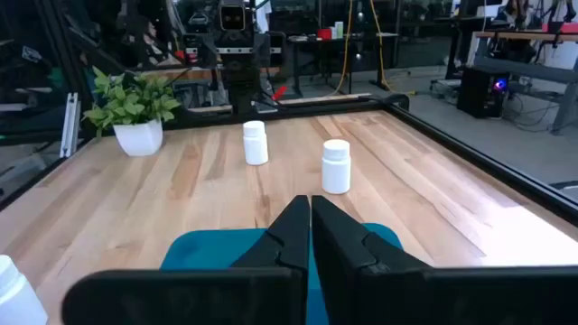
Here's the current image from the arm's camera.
Operator: Check whether the white bottle at (336, 171) measures more than 1.8 centimetres from side to side.
Robot: Yes
Operator: Length of the white bottle at (336, 171) (longest side)? Measure in centimetres.
Robot: It measures roughly 7.7 centimetres.
Operator: Distance of the white bottle at (336, 171) from the lens? Measure in centimetres.
Robot: Around 40.6 centimetres.
